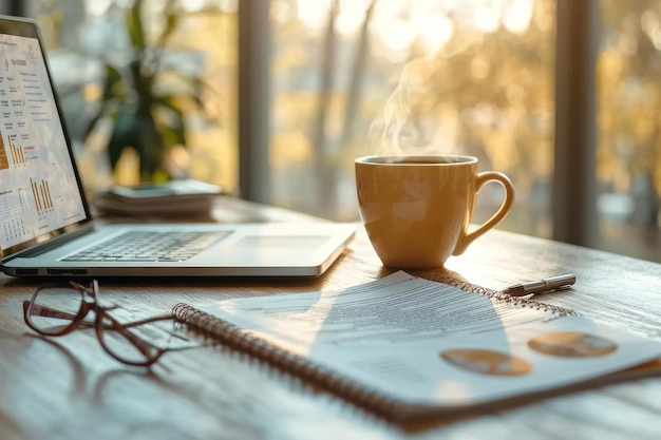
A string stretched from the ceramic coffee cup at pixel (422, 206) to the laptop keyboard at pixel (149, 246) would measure 9.9 inches.
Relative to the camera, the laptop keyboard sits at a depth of 44.0 inches.
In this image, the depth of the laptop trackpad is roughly 44.4 inches.
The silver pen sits 38.4 inches from the camera.
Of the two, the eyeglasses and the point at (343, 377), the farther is the eyeglasses.
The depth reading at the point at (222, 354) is 32.3 inches.
